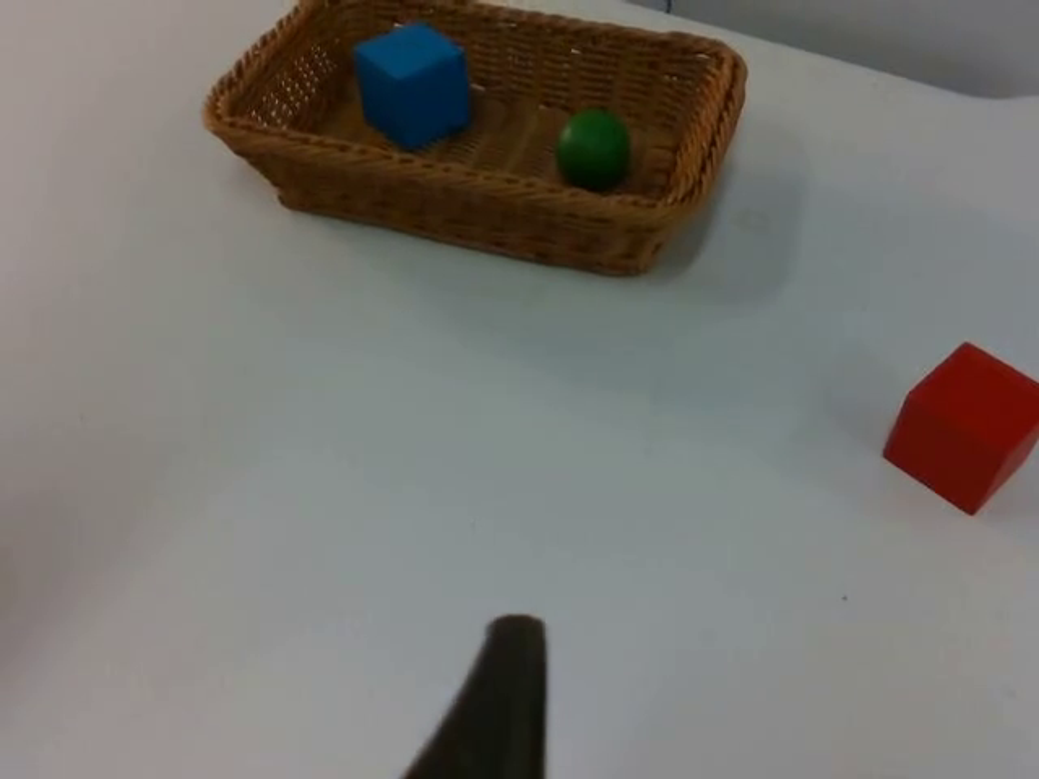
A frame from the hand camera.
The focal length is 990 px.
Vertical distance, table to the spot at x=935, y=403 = 5 cm
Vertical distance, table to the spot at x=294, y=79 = 4 cm
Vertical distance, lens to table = 38 cm
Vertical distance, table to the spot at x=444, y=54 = 7 cm
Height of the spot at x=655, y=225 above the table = 6 cm
